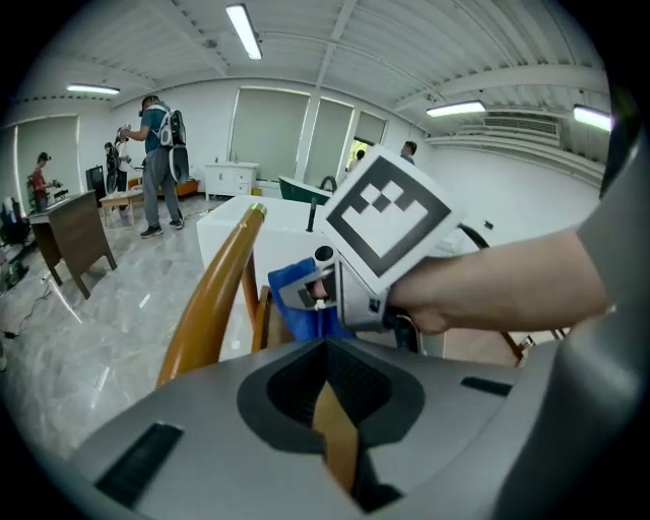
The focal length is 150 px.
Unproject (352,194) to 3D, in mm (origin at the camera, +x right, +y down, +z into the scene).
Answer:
(21, -47, 102)

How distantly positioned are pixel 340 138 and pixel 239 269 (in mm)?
4070

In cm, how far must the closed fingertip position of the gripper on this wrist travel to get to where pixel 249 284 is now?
13.3

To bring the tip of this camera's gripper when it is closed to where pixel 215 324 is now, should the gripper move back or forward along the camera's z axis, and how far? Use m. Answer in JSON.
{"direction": "back", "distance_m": 0.035}

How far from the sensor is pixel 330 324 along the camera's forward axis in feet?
0.507

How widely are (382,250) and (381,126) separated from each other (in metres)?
4.511

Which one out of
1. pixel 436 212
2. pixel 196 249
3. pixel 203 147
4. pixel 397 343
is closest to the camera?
pixel 436 212

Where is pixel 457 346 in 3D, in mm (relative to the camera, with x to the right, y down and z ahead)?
(281, 179, 236)

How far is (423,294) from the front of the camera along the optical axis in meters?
0.100

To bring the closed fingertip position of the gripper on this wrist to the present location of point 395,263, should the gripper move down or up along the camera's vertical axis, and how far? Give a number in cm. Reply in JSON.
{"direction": "up", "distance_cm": 5.2}

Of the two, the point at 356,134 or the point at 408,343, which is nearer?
the point at 408,343

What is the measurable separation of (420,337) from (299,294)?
12.0 cm

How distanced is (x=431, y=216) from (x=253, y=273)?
0.633ft

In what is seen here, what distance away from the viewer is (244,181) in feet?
8.684

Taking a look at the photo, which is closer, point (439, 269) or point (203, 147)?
point (439, 269)

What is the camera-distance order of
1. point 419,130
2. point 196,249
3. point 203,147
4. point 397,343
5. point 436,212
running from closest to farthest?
point 436,212 < point 397,343 < point 196,249 < point 203,147 < point 419,130

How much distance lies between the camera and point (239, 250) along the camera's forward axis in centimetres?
12.5

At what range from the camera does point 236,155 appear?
273.3 centimetres

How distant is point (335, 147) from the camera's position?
3.095 metres

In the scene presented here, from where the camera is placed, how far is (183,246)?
132.8cm

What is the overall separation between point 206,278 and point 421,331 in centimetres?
17.1

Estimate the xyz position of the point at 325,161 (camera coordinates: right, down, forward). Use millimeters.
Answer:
(50, -2361, 3269)

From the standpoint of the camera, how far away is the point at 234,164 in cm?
239.4

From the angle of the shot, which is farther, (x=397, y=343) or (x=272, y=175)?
(x=272, y=175)

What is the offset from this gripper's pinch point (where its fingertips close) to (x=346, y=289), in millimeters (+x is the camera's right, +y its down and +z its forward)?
(9, -33, 0)

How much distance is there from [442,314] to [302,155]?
152.45 inches

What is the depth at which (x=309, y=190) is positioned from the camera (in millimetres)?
2177
